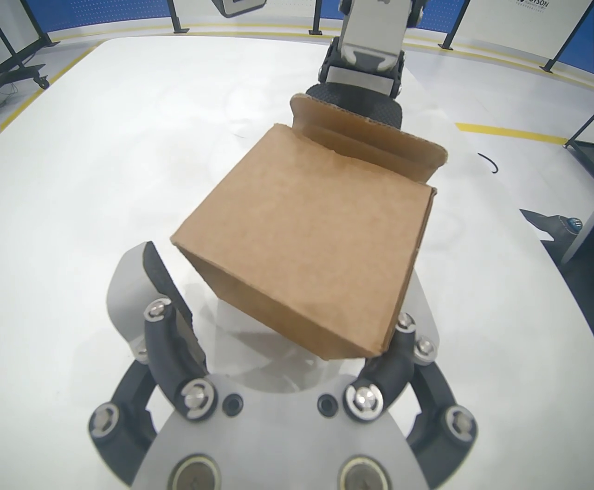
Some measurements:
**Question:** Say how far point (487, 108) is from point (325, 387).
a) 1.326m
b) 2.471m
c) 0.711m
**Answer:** b

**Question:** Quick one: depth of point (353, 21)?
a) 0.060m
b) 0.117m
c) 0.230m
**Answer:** b

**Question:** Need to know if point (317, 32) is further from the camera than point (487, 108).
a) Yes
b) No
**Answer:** a

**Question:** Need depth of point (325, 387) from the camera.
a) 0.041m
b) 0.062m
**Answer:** b

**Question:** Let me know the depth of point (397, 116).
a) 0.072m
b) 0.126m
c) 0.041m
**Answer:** b

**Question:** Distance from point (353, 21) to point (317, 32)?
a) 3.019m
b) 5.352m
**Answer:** a

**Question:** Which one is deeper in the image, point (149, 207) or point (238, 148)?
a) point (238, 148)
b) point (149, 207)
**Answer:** a

